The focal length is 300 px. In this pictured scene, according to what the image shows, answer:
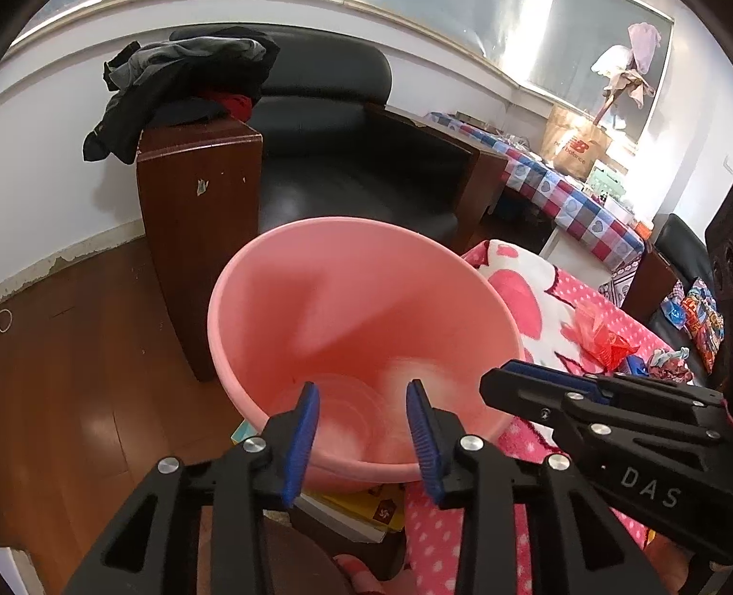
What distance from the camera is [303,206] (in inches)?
24.66

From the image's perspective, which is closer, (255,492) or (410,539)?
(255,492)

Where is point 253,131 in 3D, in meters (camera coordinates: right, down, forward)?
(-0.163, -0.244, 0.360)

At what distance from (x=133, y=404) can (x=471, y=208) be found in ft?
3.427

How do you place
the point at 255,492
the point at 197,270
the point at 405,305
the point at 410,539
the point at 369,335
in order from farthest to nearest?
the point at 197,270, the point at 369,335, the point at 405,305, the point at 410,539, the point at 255,492

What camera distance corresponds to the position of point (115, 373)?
1.800 feet

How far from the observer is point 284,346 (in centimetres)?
29.2

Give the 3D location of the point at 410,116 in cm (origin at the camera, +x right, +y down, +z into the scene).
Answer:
(14.5, -60.2, 84.4)

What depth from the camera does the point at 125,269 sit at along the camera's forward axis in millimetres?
794

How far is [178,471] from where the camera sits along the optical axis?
2.27 inches

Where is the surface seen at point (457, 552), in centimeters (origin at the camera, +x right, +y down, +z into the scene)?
(5.3, 14.4, 11.5)

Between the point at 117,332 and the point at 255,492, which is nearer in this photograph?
the point at 255,492

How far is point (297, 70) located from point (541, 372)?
0.998m

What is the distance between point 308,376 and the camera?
0.350m

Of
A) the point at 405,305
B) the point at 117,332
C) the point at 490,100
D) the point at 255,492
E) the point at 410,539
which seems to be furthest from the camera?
the point at 490,100

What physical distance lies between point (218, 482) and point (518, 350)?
0.201m

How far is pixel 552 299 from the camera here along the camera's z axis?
0.308 meters

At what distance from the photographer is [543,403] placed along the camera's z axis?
9.7 centimetres

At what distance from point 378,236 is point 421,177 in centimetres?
62.9

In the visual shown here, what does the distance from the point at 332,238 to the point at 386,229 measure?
0.167 ft

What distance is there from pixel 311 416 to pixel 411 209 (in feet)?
2.280

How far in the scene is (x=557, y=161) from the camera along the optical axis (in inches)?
49.45
